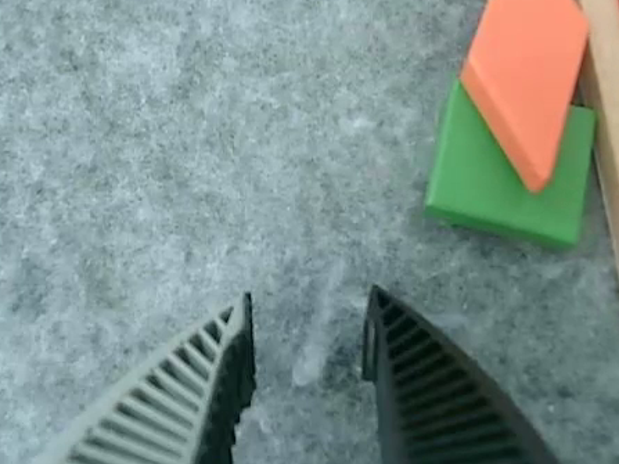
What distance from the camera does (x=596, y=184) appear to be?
15.4 centimetres

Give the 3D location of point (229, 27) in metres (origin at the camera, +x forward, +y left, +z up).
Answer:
(0.165, 0.021, 0.054)

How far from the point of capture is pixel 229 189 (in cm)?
15.7

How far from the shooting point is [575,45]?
0.15 metres

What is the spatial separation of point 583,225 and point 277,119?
0.08 m

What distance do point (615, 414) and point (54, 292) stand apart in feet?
0.44

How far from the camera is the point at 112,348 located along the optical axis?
149 mm

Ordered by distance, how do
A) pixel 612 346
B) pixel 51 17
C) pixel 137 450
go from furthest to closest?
pixel 51 17 > pixel 612 346 > pixel 137 450

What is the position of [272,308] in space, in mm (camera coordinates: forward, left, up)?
(150, 9, -18)

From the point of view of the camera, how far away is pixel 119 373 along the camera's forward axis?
0.15 metres

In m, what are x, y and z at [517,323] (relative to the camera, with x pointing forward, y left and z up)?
(0.148, -0.050, -0.022)

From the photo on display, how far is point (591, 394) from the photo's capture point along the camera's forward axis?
0.14m

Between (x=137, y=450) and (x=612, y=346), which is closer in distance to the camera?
(x=137, y=450)

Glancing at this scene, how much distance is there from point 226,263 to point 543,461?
8.9cm

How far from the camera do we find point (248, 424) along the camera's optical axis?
14.4 centimetres

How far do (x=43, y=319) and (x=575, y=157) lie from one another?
0.13 meters

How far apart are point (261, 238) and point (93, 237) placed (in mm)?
41

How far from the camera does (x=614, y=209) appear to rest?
0.497 feet

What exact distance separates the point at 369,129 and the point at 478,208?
35 millimetres

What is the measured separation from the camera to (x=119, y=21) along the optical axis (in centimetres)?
16.6

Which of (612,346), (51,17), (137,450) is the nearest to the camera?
(137,450)

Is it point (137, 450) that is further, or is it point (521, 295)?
point (521, 295)

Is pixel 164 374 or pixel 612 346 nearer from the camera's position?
pixel 164 374
